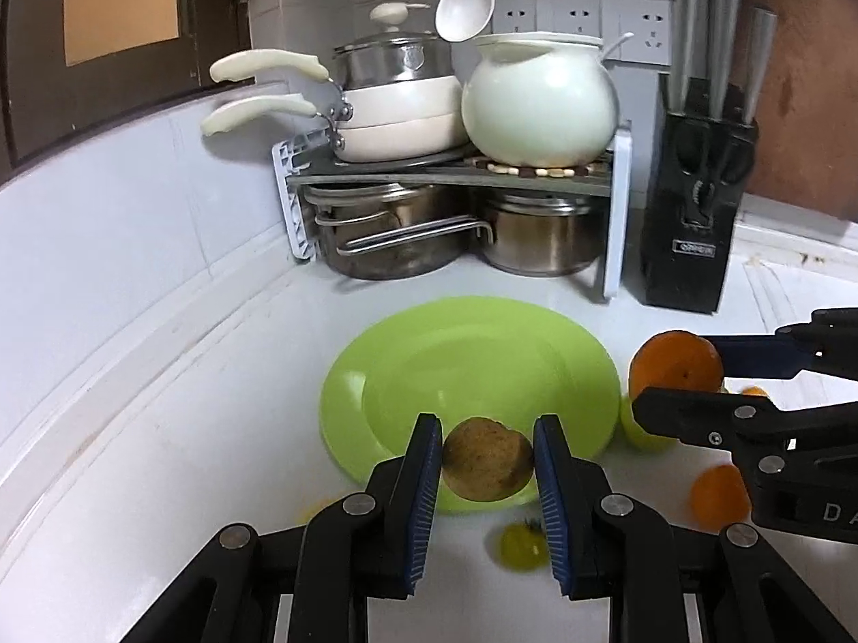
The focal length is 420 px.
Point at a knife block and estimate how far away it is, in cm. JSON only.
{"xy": [693, 212], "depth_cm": 35.0}
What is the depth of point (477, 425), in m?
0.124
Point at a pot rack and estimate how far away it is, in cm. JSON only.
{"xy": [451, 176], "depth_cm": 38.1}
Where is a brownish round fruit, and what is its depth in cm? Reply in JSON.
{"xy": [487, 457], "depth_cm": 11.6}
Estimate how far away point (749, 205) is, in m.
0.482
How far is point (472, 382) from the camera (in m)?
0.321
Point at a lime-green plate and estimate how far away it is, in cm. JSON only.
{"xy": [492, 348], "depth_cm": 35.3}
